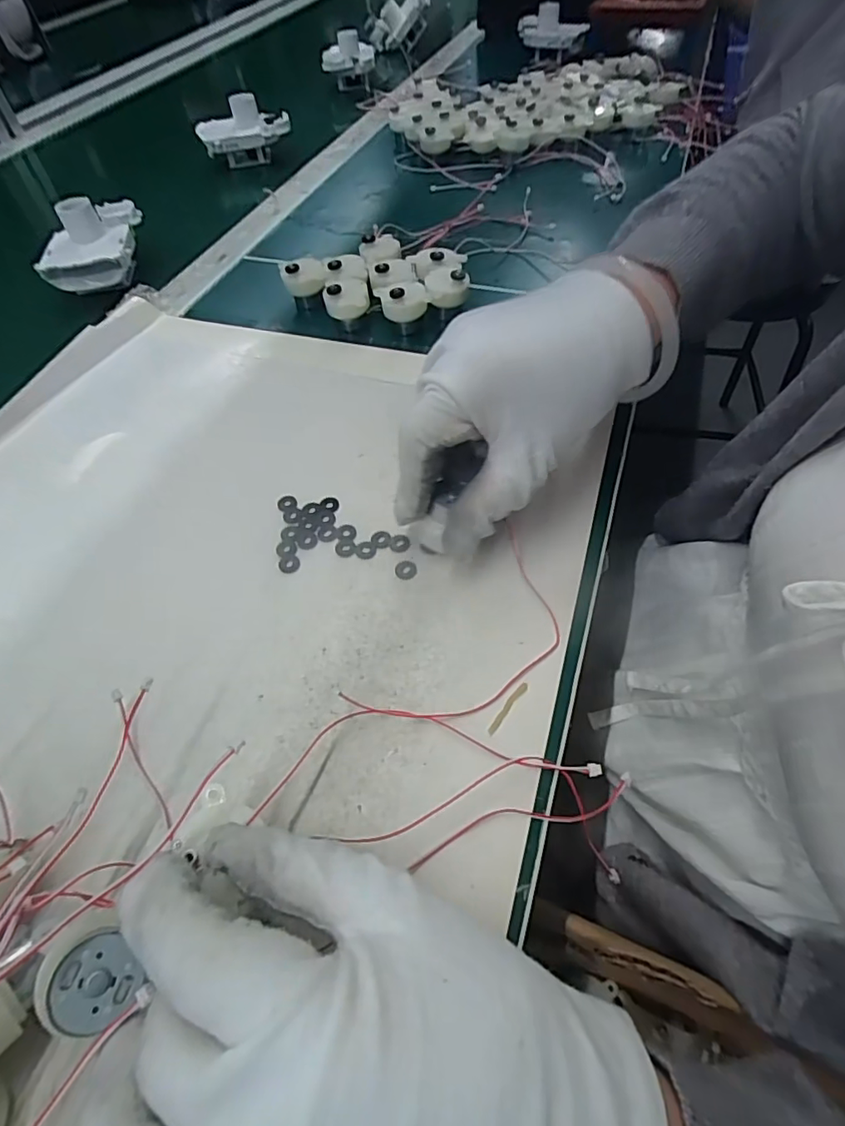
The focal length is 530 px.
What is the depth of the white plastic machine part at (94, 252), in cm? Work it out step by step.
Edge pixels: (33, 265), (134, 265)
Actual span ~ 8.4 cm
Apparent span = 134 - 33 = 101 px
Depth = focal length * actual span / apparent span = 530 * 8.4 / 101 = 44.1 cm
